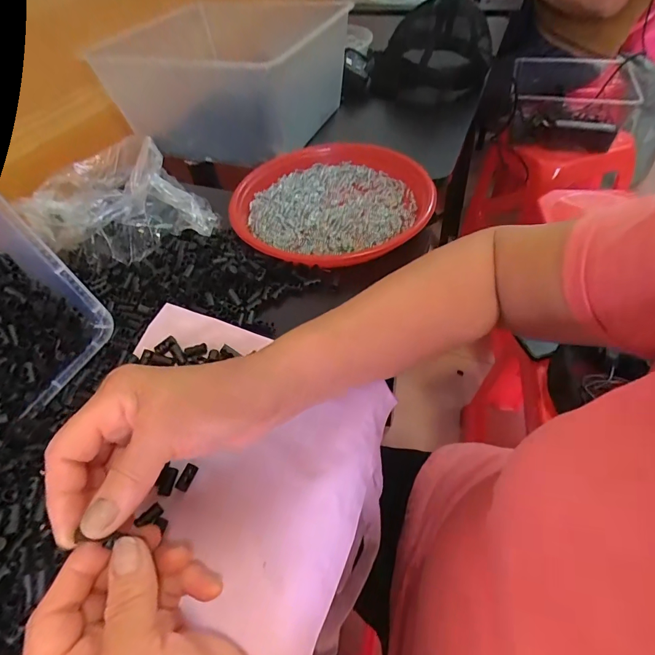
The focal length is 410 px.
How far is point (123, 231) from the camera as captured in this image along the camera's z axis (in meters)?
0.446

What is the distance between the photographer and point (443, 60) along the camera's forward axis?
788mm

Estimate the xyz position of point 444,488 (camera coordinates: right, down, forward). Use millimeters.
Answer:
(123, 168, 427)

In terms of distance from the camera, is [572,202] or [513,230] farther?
[572,202]

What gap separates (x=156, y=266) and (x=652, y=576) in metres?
0.442

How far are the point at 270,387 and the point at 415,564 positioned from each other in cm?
25.0

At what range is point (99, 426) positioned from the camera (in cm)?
22.5

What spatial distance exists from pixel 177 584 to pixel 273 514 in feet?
0.217

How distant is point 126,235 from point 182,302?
0.375 feet

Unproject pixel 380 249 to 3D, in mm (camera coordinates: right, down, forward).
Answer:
(55, -81, 417)

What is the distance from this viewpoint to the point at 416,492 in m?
0.439

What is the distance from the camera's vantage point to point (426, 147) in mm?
916

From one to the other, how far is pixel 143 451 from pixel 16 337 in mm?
203

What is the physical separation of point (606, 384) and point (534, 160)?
2.335 feet

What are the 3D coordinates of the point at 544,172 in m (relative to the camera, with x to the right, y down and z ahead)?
(0.590, -0.423, 1.091)

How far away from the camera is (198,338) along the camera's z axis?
36.5 centimetres

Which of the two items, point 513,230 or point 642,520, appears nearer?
point 642,520

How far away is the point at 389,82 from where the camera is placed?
0.711 meters

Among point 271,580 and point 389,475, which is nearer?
point 271,580

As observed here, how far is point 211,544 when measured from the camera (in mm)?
268

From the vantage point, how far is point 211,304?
0.392 metres

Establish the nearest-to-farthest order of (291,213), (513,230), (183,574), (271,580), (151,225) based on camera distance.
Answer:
(183,574), (271,580), (513,230), (151,225), (291,213)

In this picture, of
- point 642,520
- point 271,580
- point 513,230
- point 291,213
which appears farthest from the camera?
point 291,213
